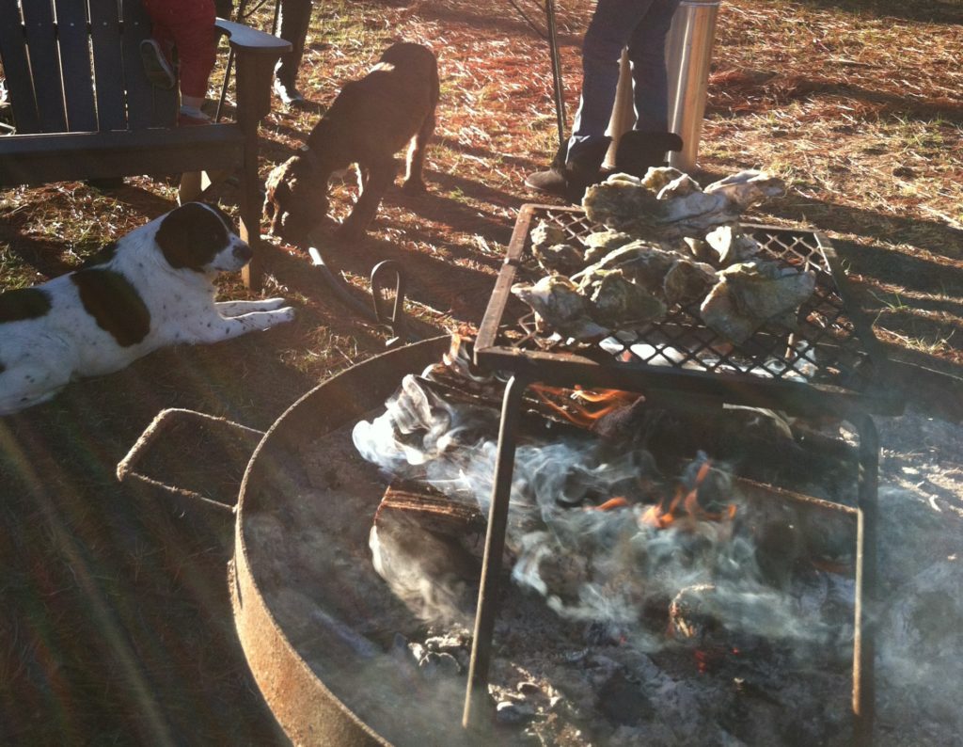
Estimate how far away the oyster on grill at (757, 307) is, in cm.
219.9
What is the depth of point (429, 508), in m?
2.762
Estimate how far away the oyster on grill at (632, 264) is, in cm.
231.2
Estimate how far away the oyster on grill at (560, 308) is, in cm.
216.6
